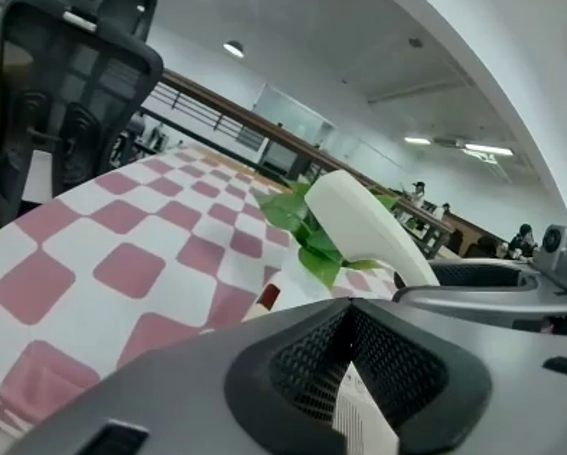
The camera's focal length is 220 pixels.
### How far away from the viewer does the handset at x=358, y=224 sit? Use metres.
0.11 meters.

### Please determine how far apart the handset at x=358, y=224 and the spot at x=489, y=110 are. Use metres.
Around 4.44 meters.

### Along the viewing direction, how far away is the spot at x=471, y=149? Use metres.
It's roughly 3.06 meters from the lens.

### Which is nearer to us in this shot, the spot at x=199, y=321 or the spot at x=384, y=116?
The spot at x=199, y=321 is closer.

